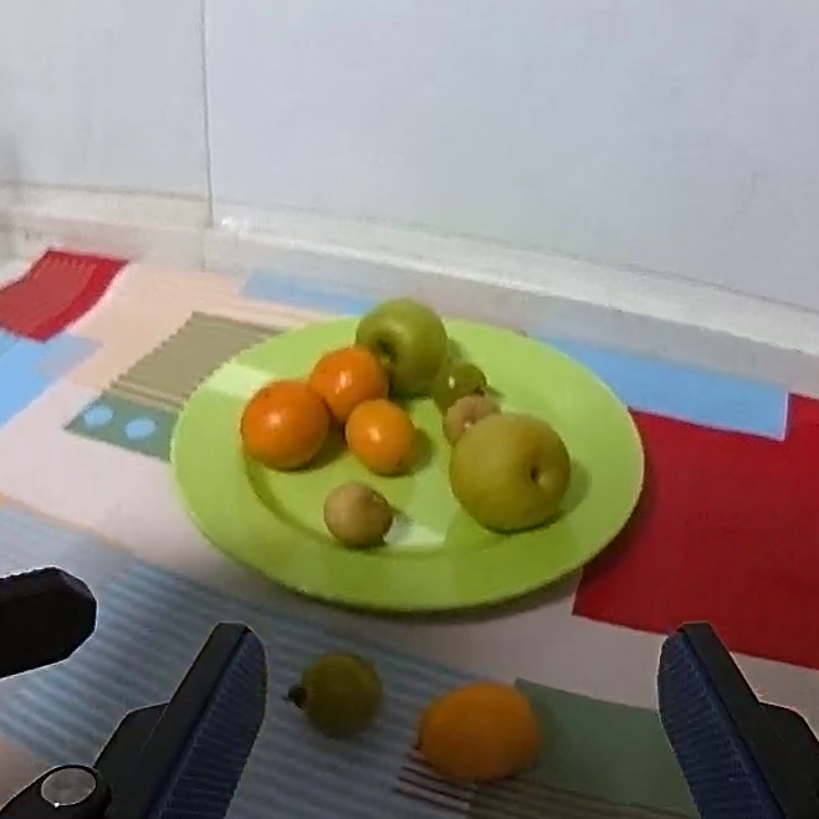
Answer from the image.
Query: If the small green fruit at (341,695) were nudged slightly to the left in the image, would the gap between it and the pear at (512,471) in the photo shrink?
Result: No.
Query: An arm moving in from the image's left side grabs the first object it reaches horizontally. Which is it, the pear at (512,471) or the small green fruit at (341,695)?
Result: The small green fruit.
